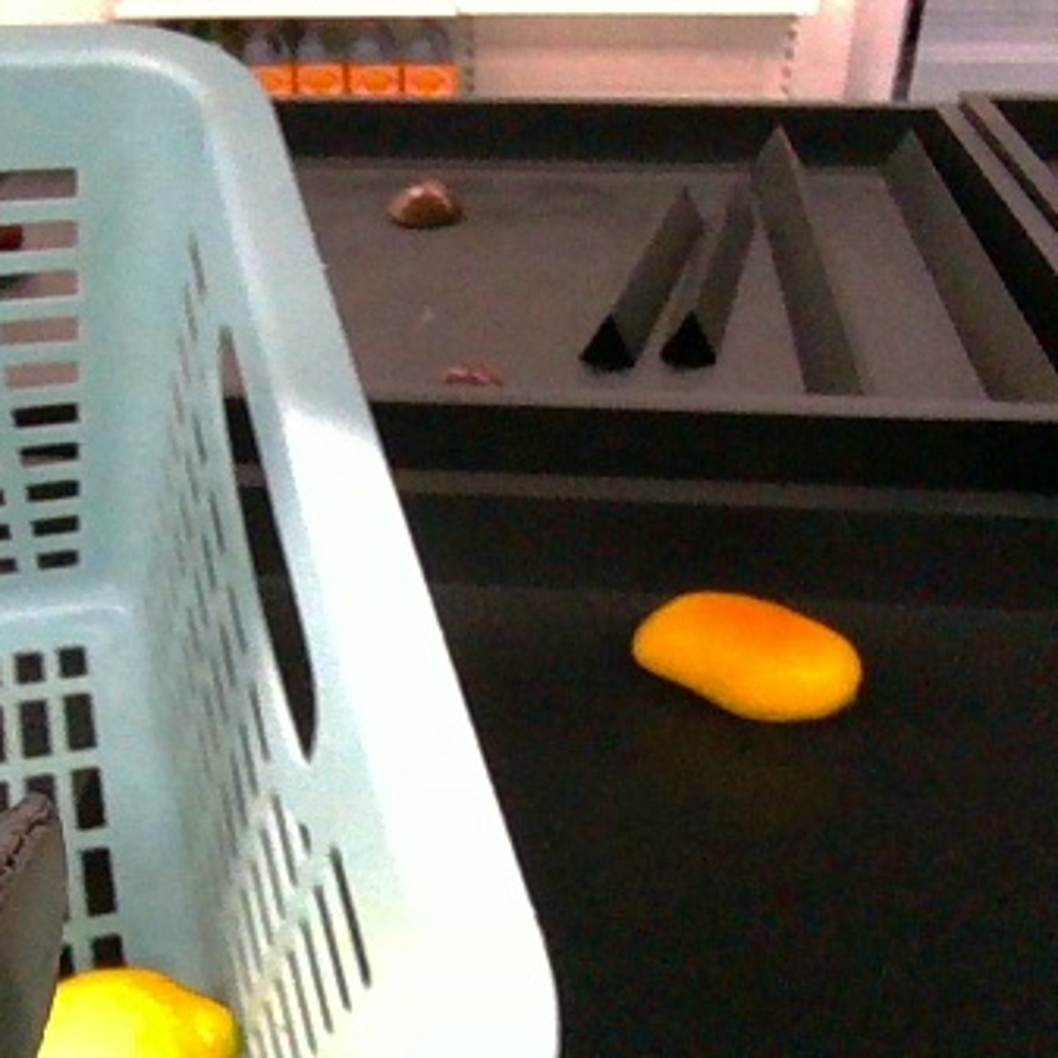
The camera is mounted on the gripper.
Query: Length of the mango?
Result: In the real world, the longest dimension of the mango is about 12.1 centimetres.
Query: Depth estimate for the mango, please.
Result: Seen from the camera, the mango lies at a depth of 66.7 centimetres.
